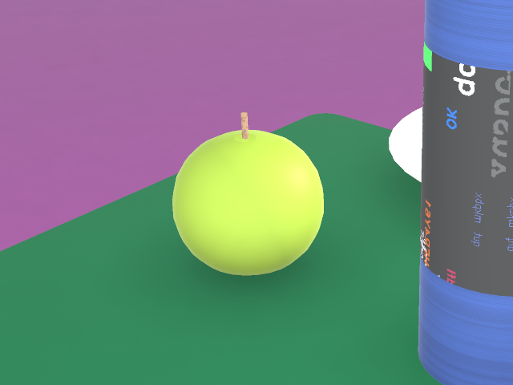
[request] Which is the more distant of pixel (417, 255) and pixel (482, 143)?
[reply] Pixel (417, 255)
[request] Which is the more distant of pixel (286, 36) and pixel (129, 260)?
[reply] Pixel (286, 36)
[request] Which is the more distant of pixel (161, 59) and pixel (457, 228)?
[reply] Pixel (161, 59)
[request] In this picture, how far from the camera is pixel (132, 37) (inches)? No need to be exact.
[reply] Approximately 126 inches
[request] Work out how far pixel (482, 143) is from pixel (132, 37). Answer in inches. No need to be exact.
[reply] Approximately 114 inches
[request] What distance separates pixel (457, 228) from pixel (161, 59) (inches)? No need to be exact.
[reply] Approximately 105 inches
[request] How far is pixel (417, 255) from pixel (129, 260) (inches)? No need to be exact.
[reply] Approximately 5 inches
